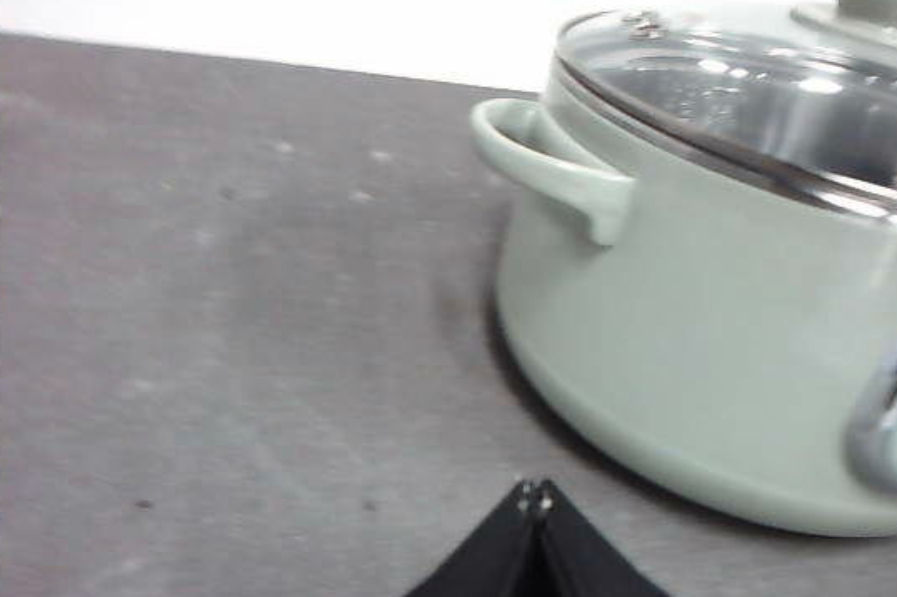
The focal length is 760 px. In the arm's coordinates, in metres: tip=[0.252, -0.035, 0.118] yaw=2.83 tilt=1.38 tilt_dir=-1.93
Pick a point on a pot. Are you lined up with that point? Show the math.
Pot: at (772, 309)
Where the gripper would land if lowered vertically: below the picture
Gap right in the picture ≈ 0.074 m
Gap up in the picture ≈ 0.102 m
Picture right, in the arm's axes = (cos(yaw), sin(yaw)) = (cos(2.83), sin(2.83)) = (-0.952, 0.307)
Picture up, in the arm's axes = (-sin(yaw), cos(yaw)) = (-0.307, -0.952)
Move = gap right * picture right + gap up * picture up = 0.074 * (-0.952, 0.307) + 0.102 * (-0.307, -0.952) = (-0.102, -0.074) m
New position = tip + move = (0.252, -0.035) + (-0.102, -0.074) = (0.150, -0.109) m
Distance to move = sqrt((-0.102)^2 + (-0.074)^2) = 0.126 m
Lined up (within 0.02 m)? 0.126 >= 0.02, so no
